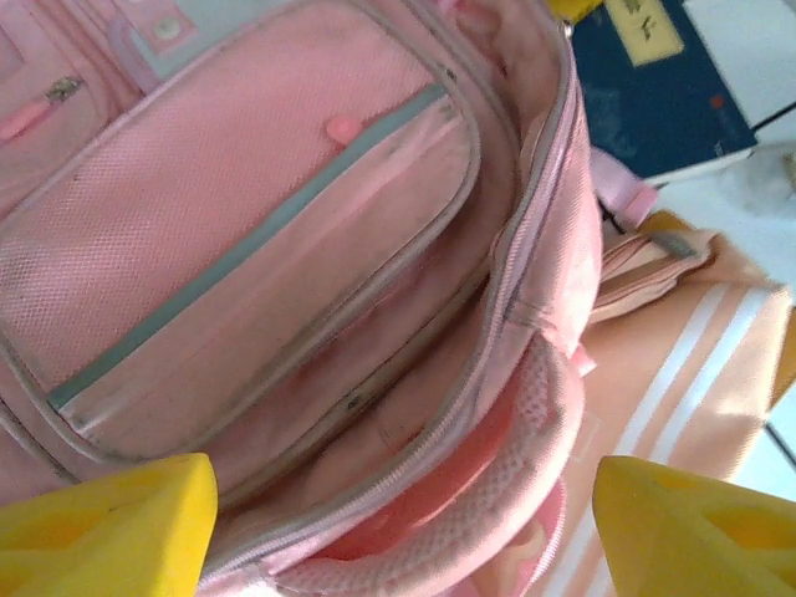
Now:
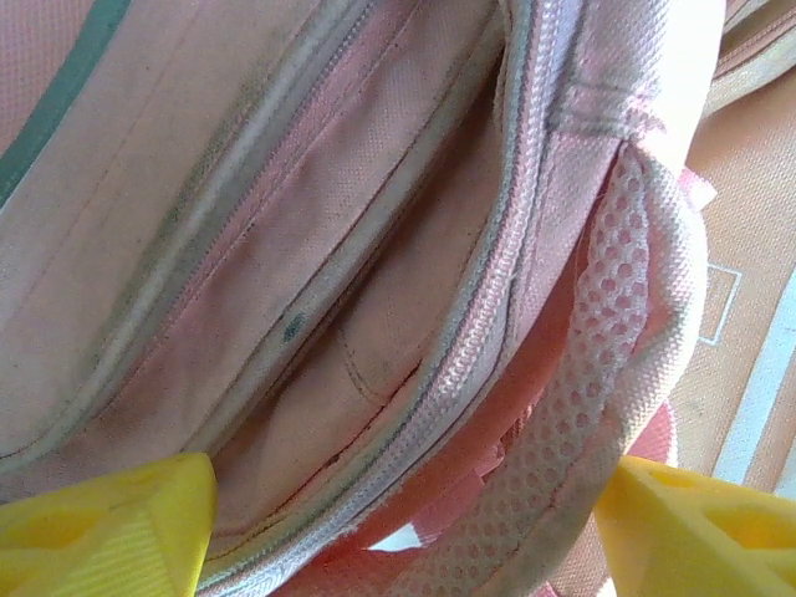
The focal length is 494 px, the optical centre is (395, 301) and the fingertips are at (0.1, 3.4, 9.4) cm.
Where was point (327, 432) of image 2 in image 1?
[358, 464]
